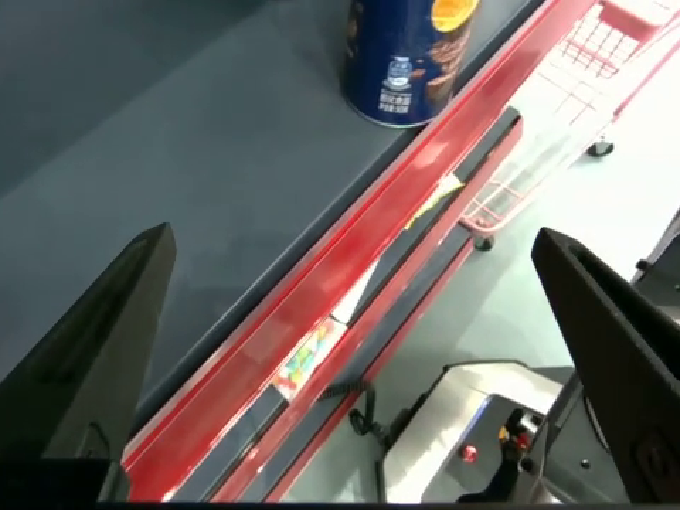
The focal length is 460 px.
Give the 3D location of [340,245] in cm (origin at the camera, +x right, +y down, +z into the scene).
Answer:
(0.0, -0.4, 24.4)

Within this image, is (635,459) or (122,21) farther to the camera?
(122,21)

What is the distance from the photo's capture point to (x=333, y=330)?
2.060 ft

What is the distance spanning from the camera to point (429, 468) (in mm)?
878

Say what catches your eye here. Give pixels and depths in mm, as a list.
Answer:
- cart (607, 41): 711 mm

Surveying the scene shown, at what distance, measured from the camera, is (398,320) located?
1.083 metres

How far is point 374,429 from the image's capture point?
0.931 m

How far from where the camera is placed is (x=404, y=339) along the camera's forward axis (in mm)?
1150

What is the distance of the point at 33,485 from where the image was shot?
0.061 m

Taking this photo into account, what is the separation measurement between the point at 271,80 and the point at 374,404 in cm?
92.1

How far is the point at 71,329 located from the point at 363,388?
0.982 metres

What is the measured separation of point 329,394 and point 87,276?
0.821m

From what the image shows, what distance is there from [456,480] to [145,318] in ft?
3.005

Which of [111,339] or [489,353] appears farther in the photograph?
[489,353]

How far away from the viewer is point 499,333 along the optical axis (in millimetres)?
1201

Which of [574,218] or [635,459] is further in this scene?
[574,218]

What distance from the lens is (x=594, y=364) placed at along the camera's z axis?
101 millimetres

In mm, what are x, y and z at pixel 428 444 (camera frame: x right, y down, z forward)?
(169, 365, 892)
